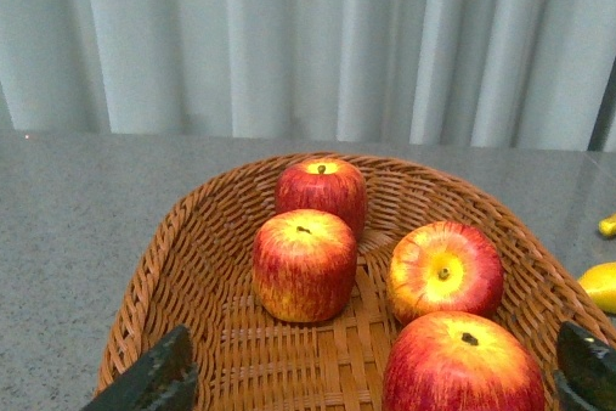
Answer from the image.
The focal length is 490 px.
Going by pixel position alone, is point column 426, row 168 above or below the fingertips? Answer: Above.
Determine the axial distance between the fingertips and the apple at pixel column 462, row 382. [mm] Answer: Roughly 57 mm.
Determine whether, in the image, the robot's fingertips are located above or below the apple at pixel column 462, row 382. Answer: Above.
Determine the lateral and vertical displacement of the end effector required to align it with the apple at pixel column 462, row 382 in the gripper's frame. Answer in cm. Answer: Right 4.7 cm, then down 7.8 cm.
